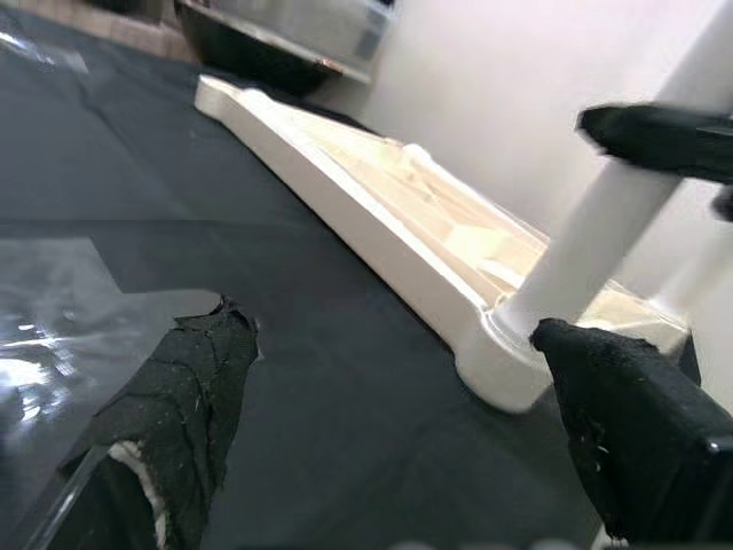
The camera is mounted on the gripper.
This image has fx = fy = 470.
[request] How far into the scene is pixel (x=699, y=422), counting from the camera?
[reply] Approx. 2.4 in
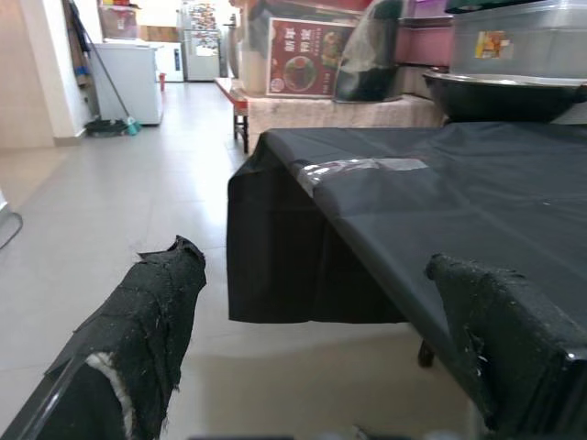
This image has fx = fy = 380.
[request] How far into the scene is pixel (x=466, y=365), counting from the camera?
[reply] Approx. 3.3 in
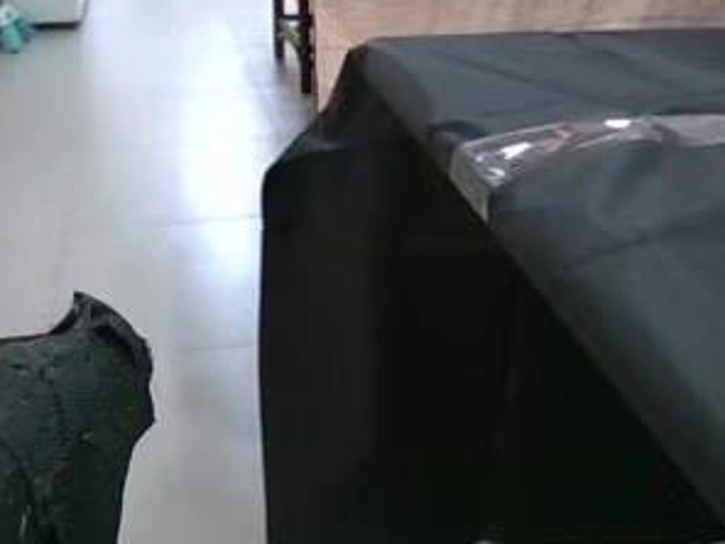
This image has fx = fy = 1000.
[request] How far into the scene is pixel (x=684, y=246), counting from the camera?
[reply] Approx. 13.0 in
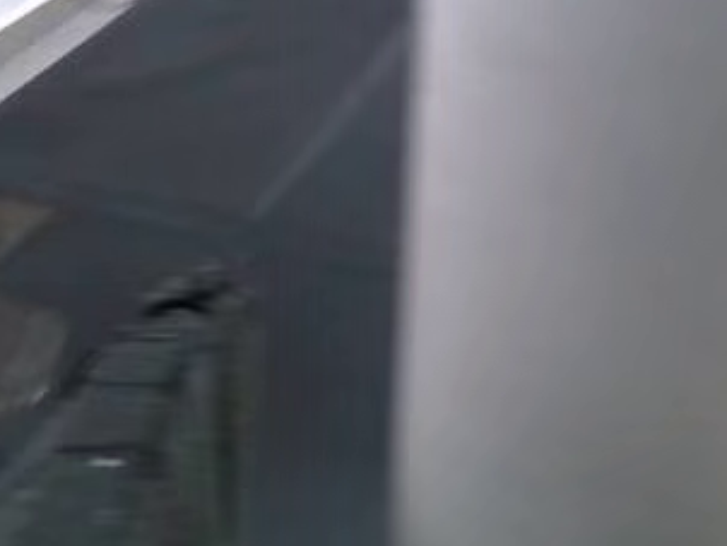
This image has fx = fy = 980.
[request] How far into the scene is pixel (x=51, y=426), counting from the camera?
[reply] Approx. 3.0 in
